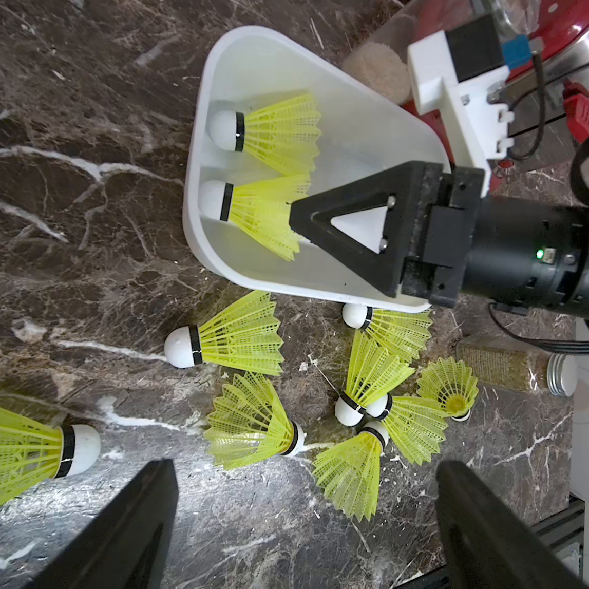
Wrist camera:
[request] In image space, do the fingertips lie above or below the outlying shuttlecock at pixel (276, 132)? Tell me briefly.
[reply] The fingertips appear below the outlying shuttlecock at pixel (276, 132) in the picture.
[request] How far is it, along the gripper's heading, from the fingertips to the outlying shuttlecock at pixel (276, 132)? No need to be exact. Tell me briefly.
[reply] 8 inches or so.
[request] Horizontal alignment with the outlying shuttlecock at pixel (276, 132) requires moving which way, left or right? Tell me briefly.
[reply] Left, judging by the image.
